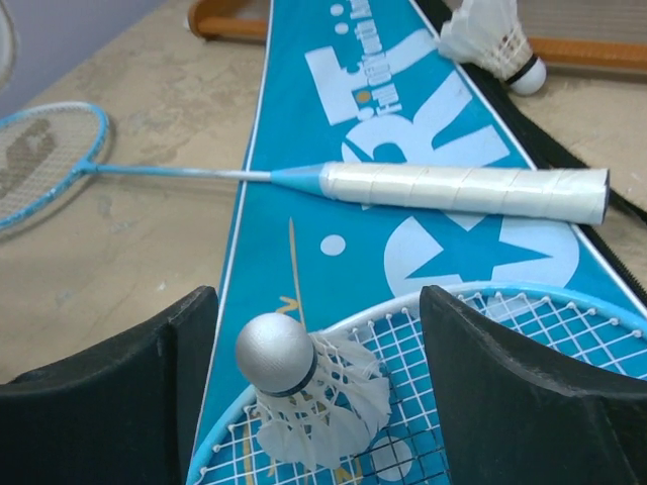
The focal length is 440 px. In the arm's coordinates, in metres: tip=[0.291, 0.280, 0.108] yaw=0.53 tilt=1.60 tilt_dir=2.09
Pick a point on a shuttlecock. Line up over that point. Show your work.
Shuttlecock: pixel (321, 409)
Where the gripper would land: (349, 358)
Error right in the picture ≈ -0.011 m
Error up in the picture ≈ -0.024 m
Picture right, in the arm's axes = (cos(yaw), sin(yaw)) = (cos(0.53), sin(0.53)) = (0.863, 0.506)
Picture up, in the arm's axes = (-sin(yaw), cos(yaw)) = (-0.506, 0.863)
Move = error right × picture right + error up × picture up = -0.011 × (0.863, 0.506) + (-0.024) × (-0.506, 0.863) = (0.003, -0.026) m
New position = tip + move = (0.291, 0.280) + (0.003, -0.026) = (0.294, 0.254) m
Distance to move = √(0.003² + (-0.026)²) = 0.026 m
Lined up already (within 0.02 m)? 0.026 ≥ 0.02, so no
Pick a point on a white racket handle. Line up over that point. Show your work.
White racket handle: pixel (545, 194)
Where the gripper would land: (349, 358)
Error right in the picture ≈ 0.107 m
Error up in the picture ≈ 0.087 m
Picture right, in the arm's axes = (cos(yaw), sin(yaw)) = (cos(0.53), sin(0.53)) = (0.863, 0.506)
Picture up, in the arm's axes = (-sin(yaw), cos(yaw)) = (-0.506, 0.863)
Move = error right × picture right + error up × picture up = 0.107 × (0.863, 0.506) + 0.087 × (-0.506, 0.863) = (0.048, 0.129) m
New position = tip + move = (0.291, 0.280) + (0.048, 0.129) = (0.339, 0.409) m
Distance to move = √(0.048² + 0.129²) = 0.138 m
Lined up already (within 0.02 m)? 0.138 ≥ 0.02, so no
